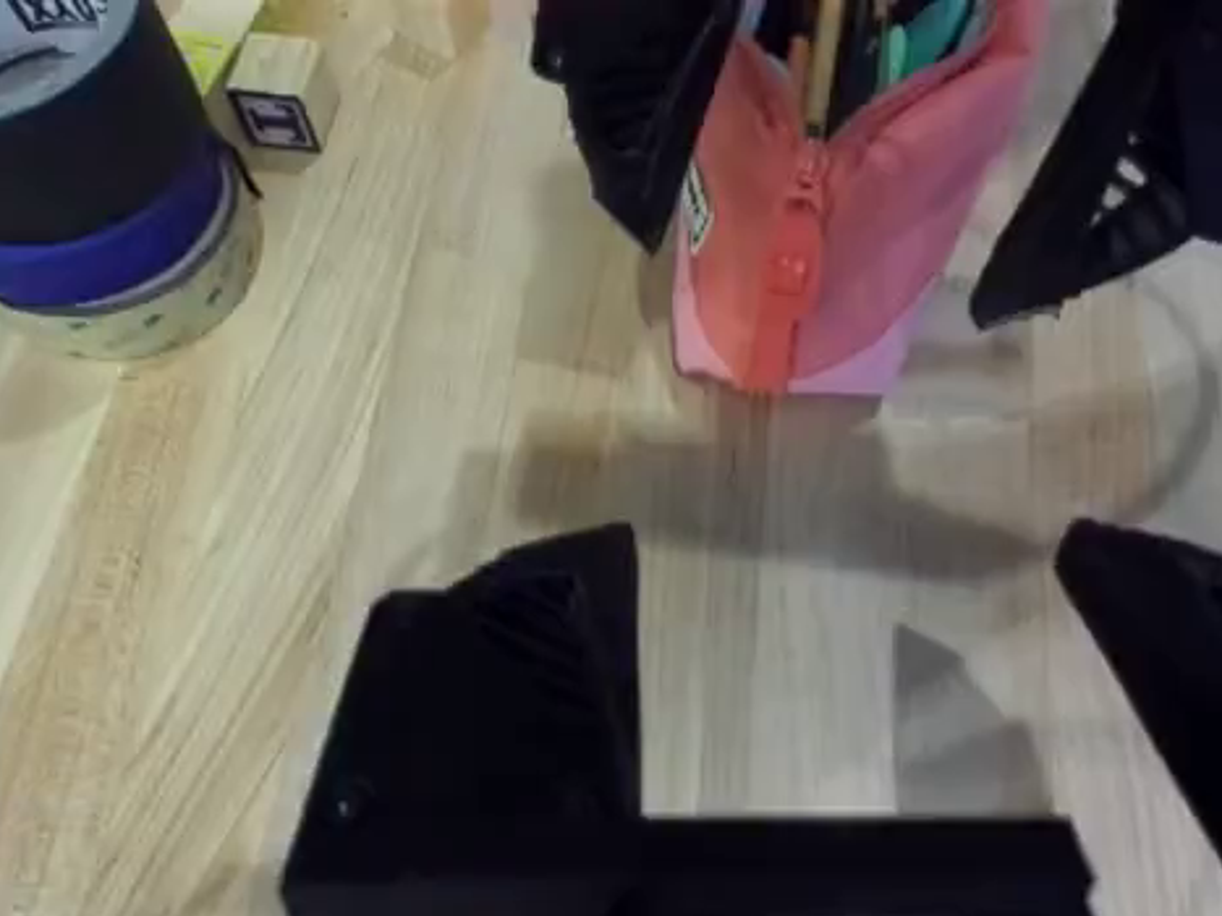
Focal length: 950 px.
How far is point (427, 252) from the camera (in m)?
0.361
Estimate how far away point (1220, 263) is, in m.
0.370
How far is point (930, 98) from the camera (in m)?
0.283
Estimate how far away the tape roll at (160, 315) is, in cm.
32.2
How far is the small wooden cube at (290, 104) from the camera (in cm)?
35.2
